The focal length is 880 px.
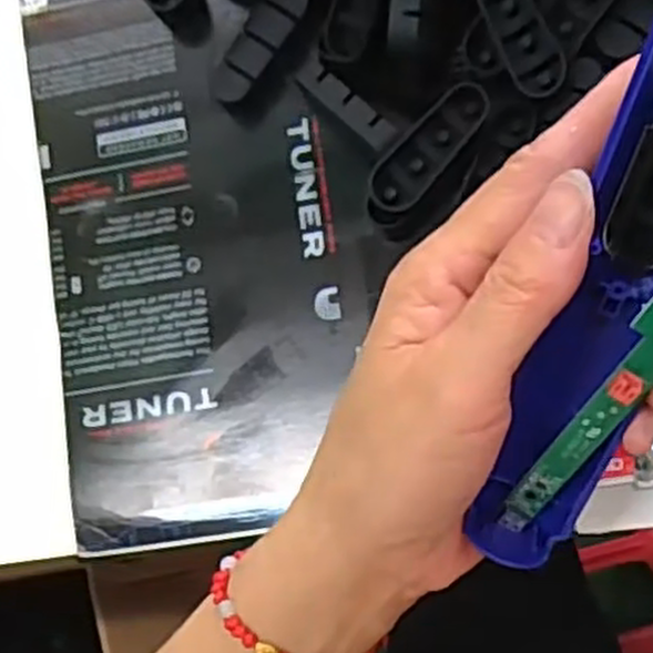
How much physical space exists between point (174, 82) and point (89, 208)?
0.181ft

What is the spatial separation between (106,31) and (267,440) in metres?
0.164

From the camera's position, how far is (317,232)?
0.319 metres

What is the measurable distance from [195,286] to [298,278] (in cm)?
3.8

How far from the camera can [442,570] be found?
0.793ft

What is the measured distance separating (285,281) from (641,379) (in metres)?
0.141

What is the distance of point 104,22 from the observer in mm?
357

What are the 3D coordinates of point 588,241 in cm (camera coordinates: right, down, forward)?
(6.2, -1.9, 20.6)

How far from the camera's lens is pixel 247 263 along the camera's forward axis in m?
0.323

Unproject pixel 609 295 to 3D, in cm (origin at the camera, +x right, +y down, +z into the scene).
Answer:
(7.4, -0.7, 22.5)

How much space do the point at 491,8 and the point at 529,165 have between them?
9.8 cm

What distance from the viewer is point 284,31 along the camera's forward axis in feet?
1.070

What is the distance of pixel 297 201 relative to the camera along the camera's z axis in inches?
12.71

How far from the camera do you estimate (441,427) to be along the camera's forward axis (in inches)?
8.05

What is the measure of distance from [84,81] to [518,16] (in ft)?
0.521

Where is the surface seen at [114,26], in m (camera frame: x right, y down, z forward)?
(-0.074, -0.106, 0.355)

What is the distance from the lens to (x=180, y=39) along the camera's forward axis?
351 mm

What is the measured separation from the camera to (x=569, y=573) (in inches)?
20.56
